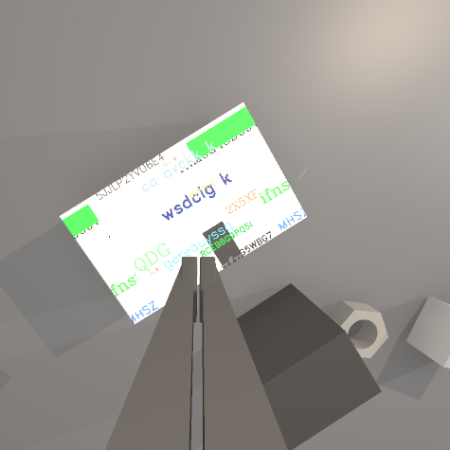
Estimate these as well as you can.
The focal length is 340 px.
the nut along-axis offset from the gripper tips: 84 millimetres
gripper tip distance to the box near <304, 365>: 102 millimetres
